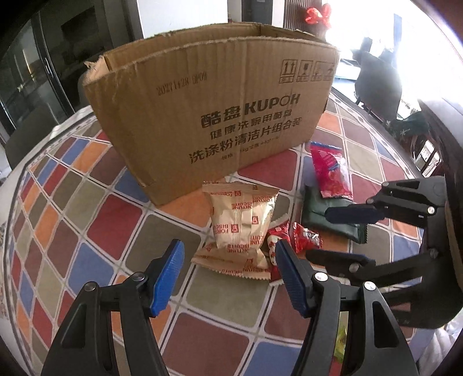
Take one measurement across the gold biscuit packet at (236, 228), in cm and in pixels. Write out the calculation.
Real size ~ 8.0 cm
Opposite edges: (229, 274), (243, 183)
Apparent size = sqrt((243 - 229)**2 + (274 - 183)**2) = 92 px
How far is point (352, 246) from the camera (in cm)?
15.7
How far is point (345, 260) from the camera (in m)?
0.101
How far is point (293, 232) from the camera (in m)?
0.151
